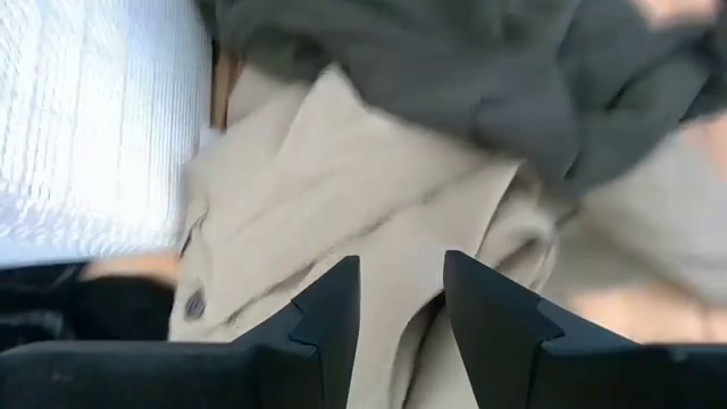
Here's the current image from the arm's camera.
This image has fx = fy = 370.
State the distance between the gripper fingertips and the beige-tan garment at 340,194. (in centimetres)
9.1 cm
